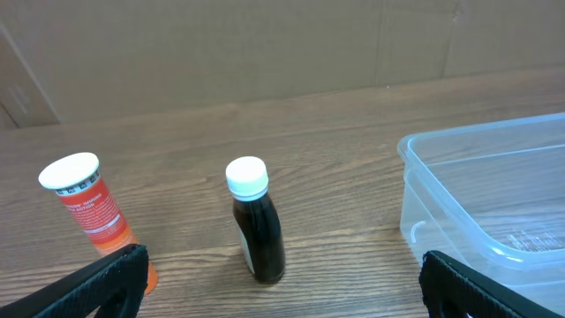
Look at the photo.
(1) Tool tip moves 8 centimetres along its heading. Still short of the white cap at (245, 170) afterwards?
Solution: yep
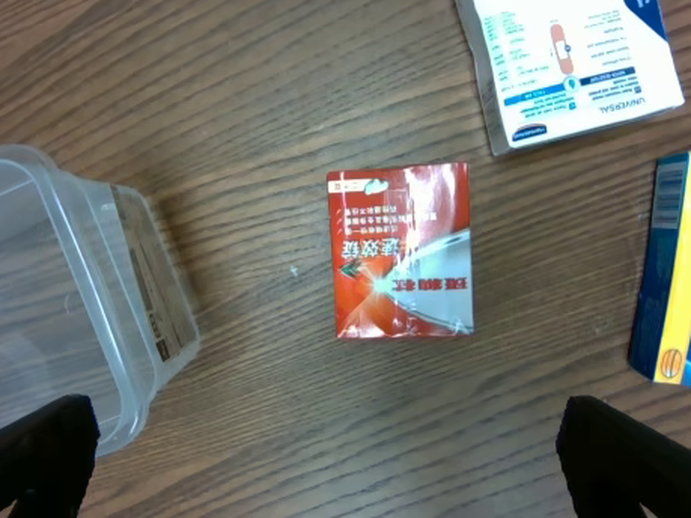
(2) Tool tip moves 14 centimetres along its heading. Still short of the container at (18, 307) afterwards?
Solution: yep
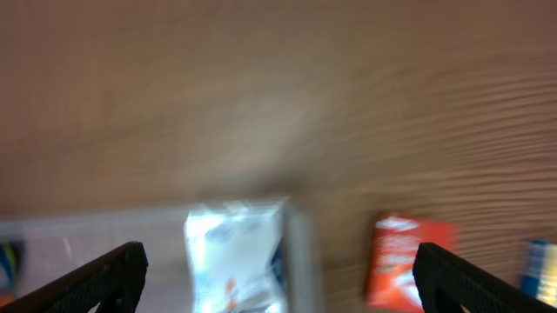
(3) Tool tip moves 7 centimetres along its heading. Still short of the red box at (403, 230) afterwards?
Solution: yep
